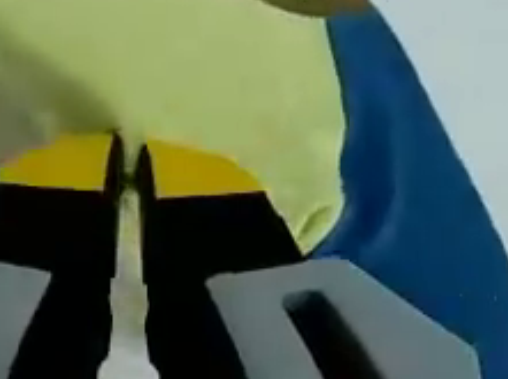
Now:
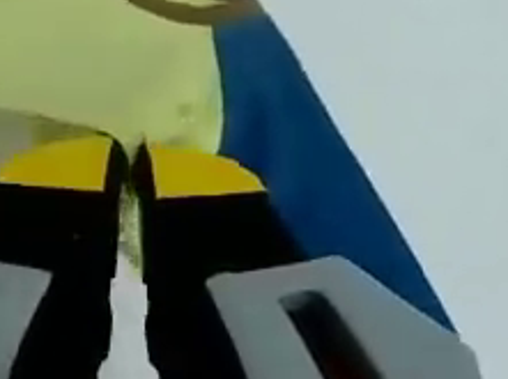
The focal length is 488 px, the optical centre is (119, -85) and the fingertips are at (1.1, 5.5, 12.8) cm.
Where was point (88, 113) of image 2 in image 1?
[191, 102]
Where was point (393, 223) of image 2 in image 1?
[506, 255]
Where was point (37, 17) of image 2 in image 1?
out of view
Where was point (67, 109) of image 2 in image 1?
[168, 95]
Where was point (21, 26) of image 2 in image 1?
[117, 3]
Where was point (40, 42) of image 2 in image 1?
[139, 23]
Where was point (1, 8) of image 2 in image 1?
out of view
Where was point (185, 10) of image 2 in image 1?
out of view
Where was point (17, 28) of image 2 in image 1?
[112, 5]
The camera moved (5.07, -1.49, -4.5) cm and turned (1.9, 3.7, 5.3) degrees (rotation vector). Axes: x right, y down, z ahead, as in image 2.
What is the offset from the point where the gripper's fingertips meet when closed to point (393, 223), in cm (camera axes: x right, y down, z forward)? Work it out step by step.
Same point in image 1: (506, 255)
Lens distortion: too large to triangulate
Depth by eye ≈ 20.1 cm
Right of the camera ≈ 15.4 cm
Down from the camera ≈ 17.3 cm
From the fingertips = (right, down, depth) - fingertips = (15.4, 17.3, 20.1) - (1.1, 5.5, 12.8) = (14.3, 11.8, 7.3) cm
If I closed now, would that point be between the fingertips? no
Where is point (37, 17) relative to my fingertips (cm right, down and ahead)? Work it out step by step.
Same point in image 1: out of view, so can't triangulate
Depth by eye ≈ 33.0 cm
Right of the camera ≈ -5.7 cm
Down from the camera ≈ 7.1 cm
From the fingertips = (right, down, depth) - fingertips = (-5.7, 7.1, 33.0) - (1.1, 5.5, 12.8) = (-6.8, 1.6, 20.2) cm
If I closed now, would that point be between the fingertips? no
